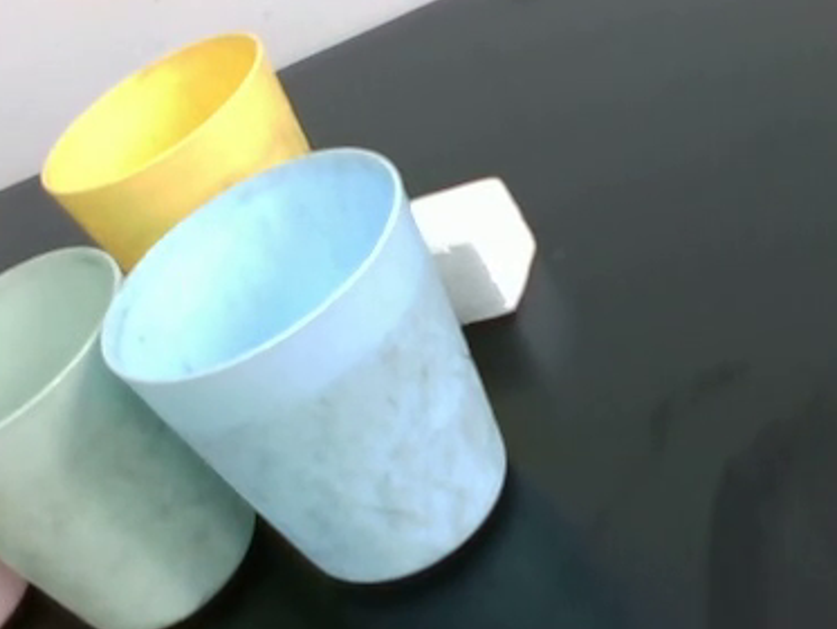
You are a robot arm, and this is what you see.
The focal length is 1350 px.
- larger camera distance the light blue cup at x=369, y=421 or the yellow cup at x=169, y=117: the yellow cup
